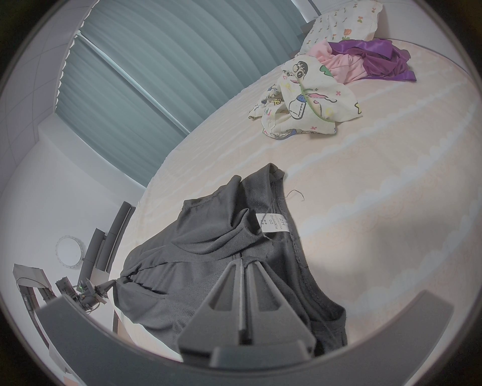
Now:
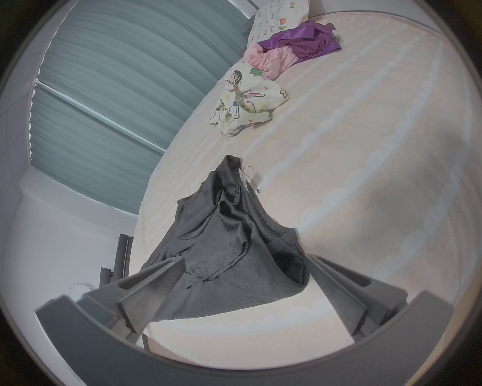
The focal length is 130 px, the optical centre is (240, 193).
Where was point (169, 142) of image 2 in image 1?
[196, 125]
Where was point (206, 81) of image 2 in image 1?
[249, 74]
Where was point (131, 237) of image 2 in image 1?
[133, 208]
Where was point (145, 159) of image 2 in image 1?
[167, 136]
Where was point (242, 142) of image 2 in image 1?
[290, 152]
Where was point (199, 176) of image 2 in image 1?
[221, 176]
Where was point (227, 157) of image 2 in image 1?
[270, 166]
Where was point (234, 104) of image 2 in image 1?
[299, 99]
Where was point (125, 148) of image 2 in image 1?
[151, 120]
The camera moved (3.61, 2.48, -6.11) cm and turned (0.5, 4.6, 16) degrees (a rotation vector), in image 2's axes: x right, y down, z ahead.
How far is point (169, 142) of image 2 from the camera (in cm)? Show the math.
Match in image 1: (196, 125)
Lens distortion: too large to triangulate
Depth ~ 144.3 cm
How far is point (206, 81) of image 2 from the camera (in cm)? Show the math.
Match in image 1: (249, 74)
Lens distortion: too large to triangulate
Depth ~ 108.4 cm
